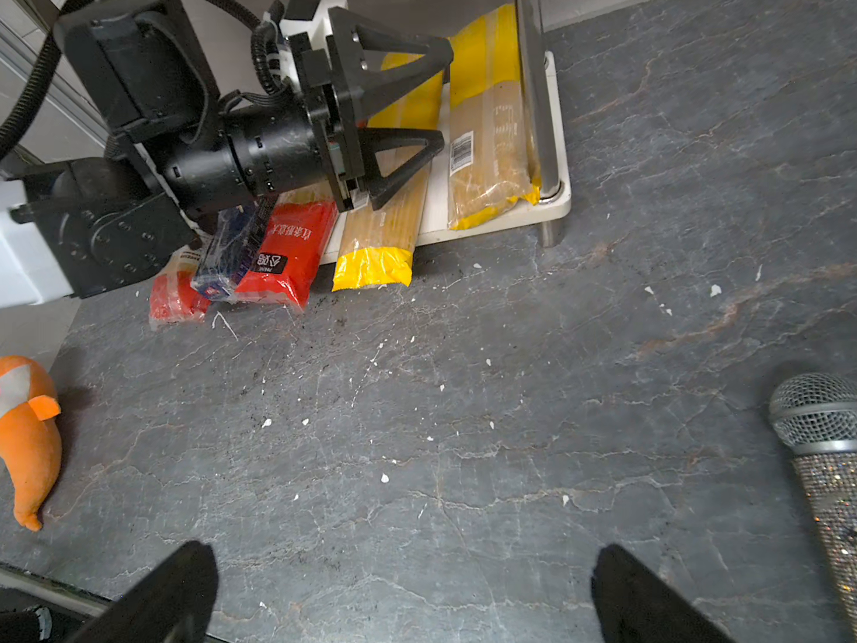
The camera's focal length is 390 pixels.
> To increase the gap between the red-ended packet at x=278, y=279 and the orange plush toy by moving only the red-ended packet at x=278, y=279, do I sweep it right or left in the image?
right
> Suppose a robot labels objects in order along a horizontal pass, and the glittery microphone gets an earlier label than the orange plush toy. Did it start at the right or left?
right
> If the red-ended packet at x=278, y=279 and the glittery microphone exchange spots in this image, where does the red-ended packet at x=278, y=279 sit relative to the glittery microphone, left or right?
right
> Suppose a radar at the camera lens pinged once. Would the echo off the red-ended packet at x=278, y=279 arrive before the echo off the glittery microphone?
no
> If a torch held at the camera lights two identical objects, which ends up lit more weakly, the red-ended packet at x=278, y=279 or the glittery microphone?
the red-ended packet
